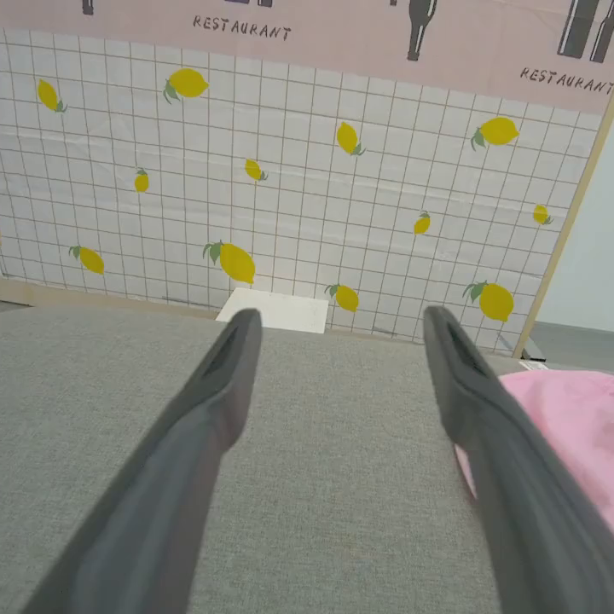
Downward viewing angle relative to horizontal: 28°
